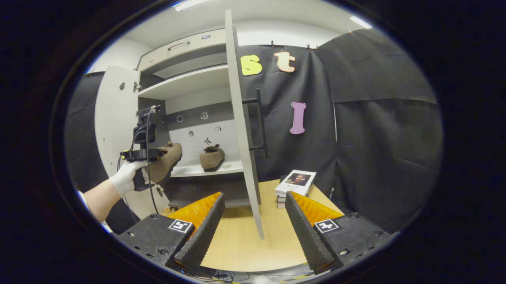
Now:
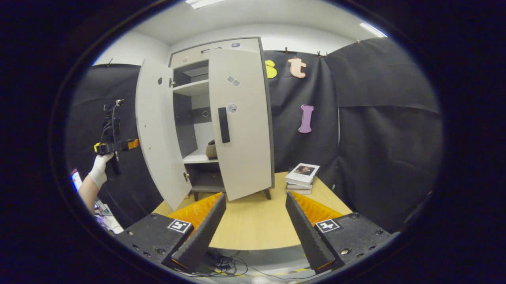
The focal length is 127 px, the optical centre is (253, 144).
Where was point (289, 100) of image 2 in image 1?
[277, 98]
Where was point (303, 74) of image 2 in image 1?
[292, 68]
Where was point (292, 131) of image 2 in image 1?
[283, 133]
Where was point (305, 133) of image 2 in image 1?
[298, 134]
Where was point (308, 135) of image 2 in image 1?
[301, 136]
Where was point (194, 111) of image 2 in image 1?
[168, 116]
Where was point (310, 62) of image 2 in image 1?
[300, 56]
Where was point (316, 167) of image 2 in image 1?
[312, 174]
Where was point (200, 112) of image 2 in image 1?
[174, 117]
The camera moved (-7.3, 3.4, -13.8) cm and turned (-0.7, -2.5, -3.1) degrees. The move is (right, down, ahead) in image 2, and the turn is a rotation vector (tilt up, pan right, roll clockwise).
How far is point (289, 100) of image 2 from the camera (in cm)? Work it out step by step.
In image 1: (277, 98)
Lens distortion: too large to triangulate
Depth ≈ 108.1 cm
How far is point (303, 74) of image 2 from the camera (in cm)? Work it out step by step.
In image 1: (292, 68)
Lens distortion: too large to triangulate
Depth ≈ 101.1 cm
